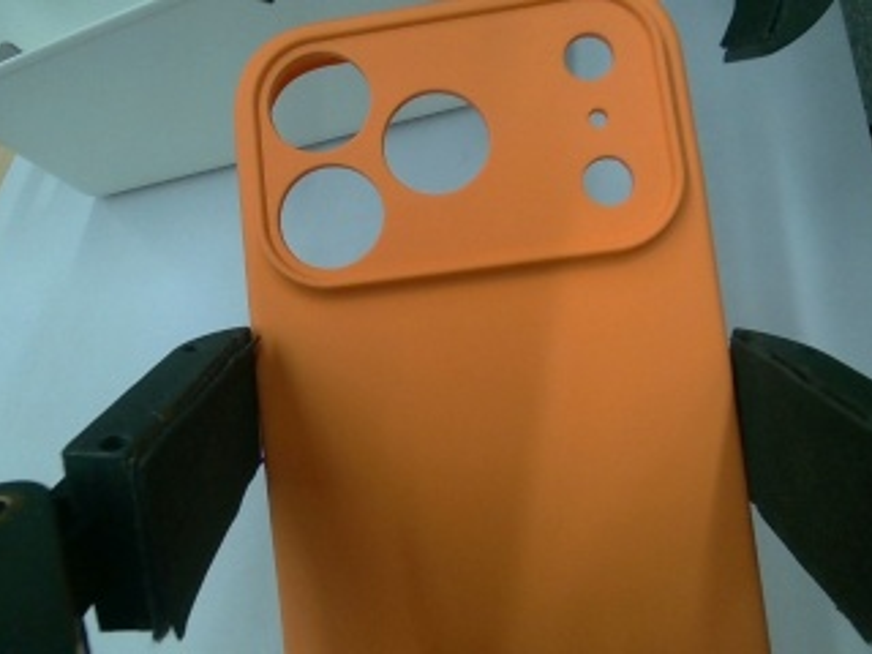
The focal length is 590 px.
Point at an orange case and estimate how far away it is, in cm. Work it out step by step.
Location: (502, 456)
Edges: (259, 365), (720, 314)
Size in the image = √((720 − 259)² + (365 − 314)²) = 464 px
Actual size ≈ 6.7 cm
Distance from the camera = focal length × actual size / size in the image = 590 × 6.7 / 464 = 8.5 cm
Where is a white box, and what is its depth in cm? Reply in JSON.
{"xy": [104, 102], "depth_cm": 27.1}
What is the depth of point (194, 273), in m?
0.294
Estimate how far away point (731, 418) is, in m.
0.083
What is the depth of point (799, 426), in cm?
7.1
